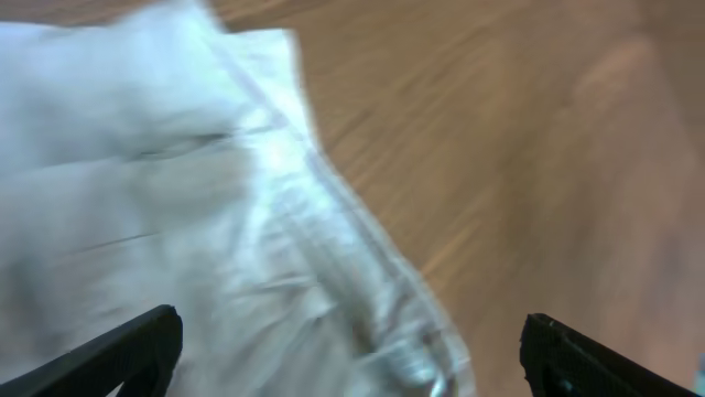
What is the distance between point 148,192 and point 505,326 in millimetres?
298

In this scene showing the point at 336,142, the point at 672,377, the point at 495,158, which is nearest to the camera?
the point at 336,142

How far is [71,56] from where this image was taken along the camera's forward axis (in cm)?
18.2

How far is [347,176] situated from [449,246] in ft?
0.35

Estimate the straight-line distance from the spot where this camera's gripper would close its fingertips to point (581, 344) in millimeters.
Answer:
53

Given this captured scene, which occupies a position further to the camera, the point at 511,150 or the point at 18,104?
the point at 511,150

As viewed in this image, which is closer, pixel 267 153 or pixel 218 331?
pixel 218 331

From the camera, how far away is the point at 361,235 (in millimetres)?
255

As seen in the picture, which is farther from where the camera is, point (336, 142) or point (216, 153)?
point (336, 142)

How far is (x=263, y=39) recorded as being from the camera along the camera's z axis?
234 mm

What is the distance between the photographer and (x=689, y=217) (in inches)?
20.64

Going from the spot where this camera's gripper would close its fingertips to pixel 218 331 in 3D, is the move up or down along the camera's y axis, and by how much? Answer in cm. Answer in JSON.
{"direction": "down", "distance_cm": 4.1}

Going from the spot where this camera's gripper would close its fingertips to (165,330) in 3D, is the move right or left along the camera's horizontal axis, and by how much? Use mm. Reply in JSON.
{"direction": "left", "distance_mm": 46}

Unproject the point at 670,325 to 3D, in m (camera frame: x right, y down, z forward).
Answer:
(0.411, 0.164, 0.462)

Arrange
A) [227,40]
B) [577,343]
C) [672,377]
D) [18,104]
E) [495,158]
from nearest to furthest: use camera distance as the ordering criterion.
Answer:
[577,343] < [18,104] < [227,40] < [495,158] < [672,377]

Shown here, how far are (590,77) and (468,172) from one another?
0.834 feet

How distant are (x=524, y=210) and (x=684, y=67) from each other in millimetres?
493

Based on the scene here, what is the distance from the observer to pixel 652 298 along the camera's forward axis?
44.7 centimetres

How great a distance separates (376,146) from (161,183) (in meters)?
0.15

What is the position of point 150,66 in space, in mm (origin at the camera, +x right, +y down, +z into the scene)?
(-114, -74, 198)

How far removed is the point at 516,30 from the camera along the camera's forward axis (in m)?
0.37

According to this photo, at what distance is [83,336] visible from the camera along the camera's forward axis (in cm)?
17.3

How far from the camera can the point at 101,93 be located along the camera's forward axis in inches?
7.37

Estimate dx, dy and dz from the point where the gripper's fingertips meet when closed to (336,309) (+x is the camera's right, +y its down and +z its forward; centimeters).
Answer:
(-1.1, 4.0, 14.4)

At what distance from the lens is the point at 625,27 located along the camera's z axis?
19.34 inches

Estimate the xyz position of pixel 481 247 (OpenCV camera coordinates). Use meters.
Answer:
(0.111, 0.042, 0.311)

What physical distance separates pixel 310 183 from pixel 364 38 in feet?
0.41
